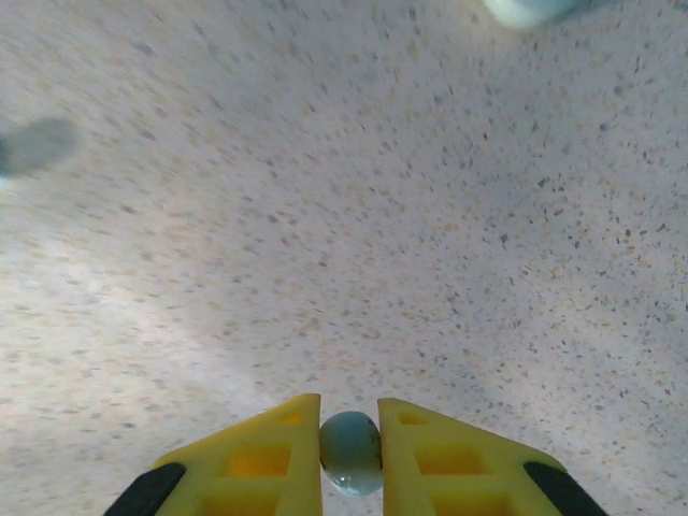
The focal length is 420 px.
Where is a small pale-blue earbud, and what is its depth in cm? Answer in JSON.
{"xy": [350, 454], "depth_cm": 8.6}
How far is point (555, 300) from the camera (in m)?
0.20
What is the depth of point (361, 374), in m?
0.21
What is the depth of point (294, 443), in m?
0.07
